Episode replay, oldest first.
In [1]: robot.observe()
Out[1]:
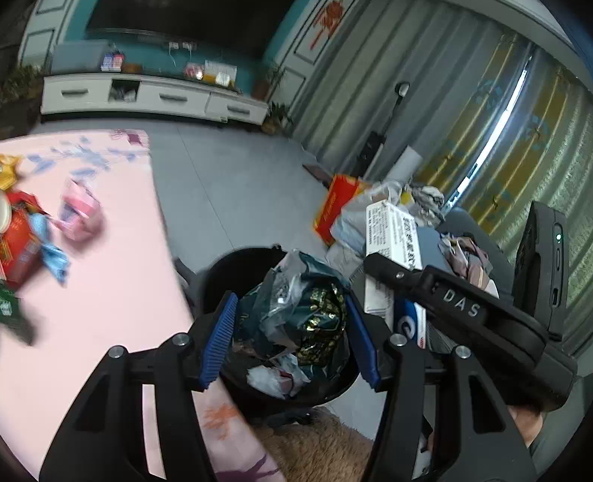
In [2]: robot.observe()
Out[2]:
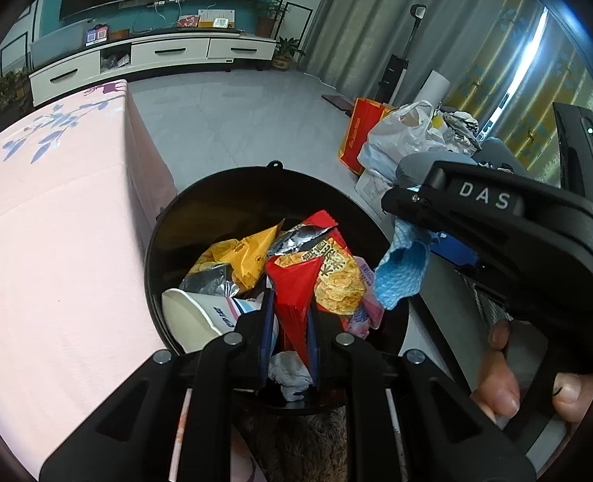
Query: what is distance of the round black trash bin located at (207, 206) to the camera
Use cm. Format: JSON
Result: {"answer_cm": 19.8}
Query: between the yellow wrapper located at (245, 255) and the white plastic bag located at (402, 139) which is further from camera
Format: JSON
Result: {"answer": "white plastic bag"}
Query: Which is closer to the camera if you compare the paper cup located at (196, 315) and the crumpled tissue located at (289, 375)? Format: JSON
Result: {"answer": "paper cup"}
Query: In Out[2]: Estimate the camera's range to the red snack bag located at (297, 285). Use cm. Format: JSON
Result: {"answer_cm": 11.9}
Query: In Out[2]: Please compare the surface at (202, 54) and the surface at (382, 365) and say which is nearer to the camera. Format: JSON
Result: {"answer": "surface at (382, 365)"}
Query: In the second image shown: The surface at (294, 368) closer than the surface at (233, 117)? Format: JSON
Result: {"answer": true}
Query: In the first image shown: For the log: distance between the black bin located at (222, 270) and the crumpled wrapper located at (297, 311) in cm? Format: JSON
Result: {"answer_cm": 20.1}
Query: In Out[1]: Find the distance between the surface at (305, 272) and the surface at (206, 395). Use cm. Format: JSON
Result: {"answer_cm": 15.3}
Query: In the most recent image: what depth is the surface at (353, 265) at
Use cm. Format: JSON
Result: {"answer_cm": 13.7}
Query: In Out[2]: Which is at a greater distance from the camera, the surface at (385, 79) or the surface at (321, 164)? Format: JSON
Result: {"answer": "surface at (385, 79)"}
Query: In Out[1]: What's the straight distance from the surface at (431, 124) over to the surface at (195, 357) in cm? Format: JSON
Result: {"answer_cm": 197.8}
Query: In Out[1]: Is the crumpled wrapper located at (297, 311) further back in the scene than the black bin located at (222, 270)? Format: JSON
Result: {"answer": false}
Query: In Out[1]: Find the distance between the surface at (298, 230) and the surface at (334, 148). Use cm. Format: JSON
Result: {"answer_cm": 137.6}
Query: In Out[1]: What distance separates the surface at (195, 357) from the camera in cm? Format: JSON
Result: {"answer_cm": 6.6}
